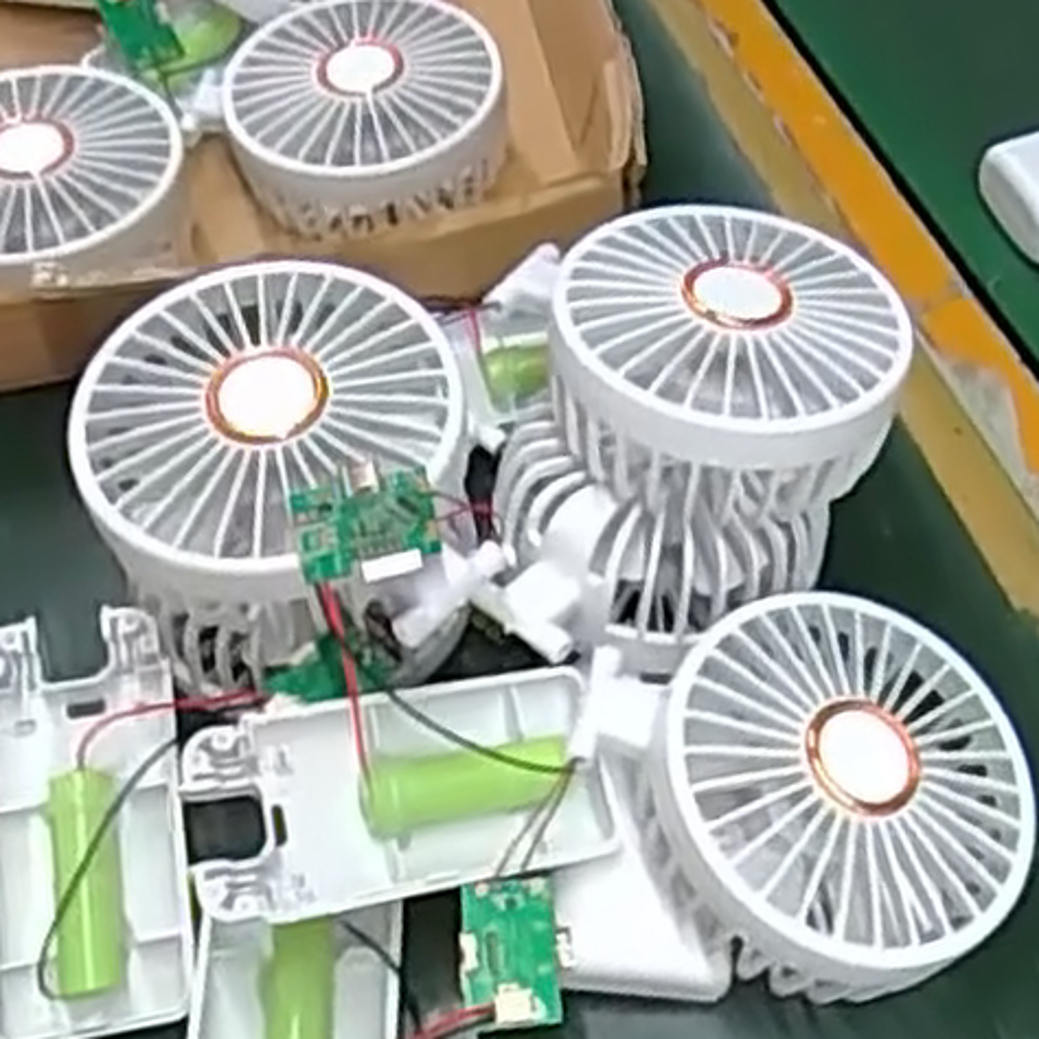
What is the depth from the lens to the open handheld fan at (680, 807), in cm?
34.8
